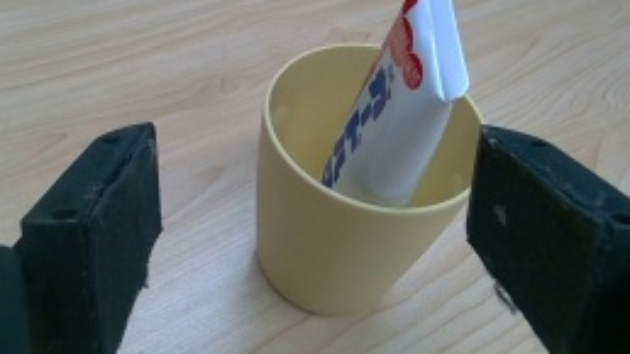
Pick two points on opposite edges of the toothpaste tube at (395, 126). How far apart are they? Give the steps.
Physical size ≈ 6.9 cm
Opposite edges: (361, 199), (454, 5)
Size in pixels = √((454 − 361)² + (199 − 5)²) = 215 px
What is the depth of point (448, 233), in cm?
29.1
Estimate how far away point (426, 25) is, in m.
0.15
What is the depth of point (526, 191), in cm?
8.3
